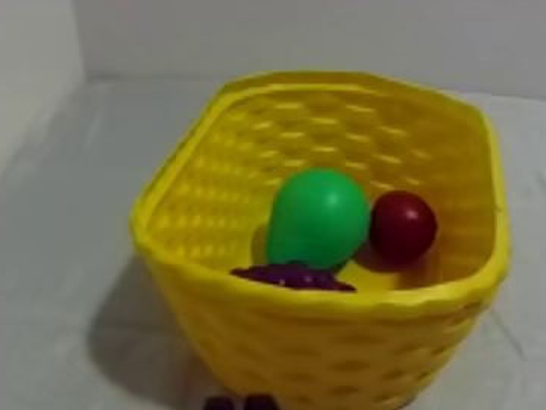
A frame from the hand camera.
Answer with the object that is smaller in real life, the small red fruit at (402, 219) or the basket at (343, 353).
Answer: the small red fruit
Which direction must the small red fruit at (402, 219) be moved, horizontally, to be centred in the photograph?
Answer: left
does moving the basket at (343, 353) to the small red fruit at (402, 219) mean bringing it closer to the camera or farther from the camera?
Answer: farther
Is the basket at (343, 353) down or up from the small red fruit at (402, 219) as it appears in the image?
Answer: down
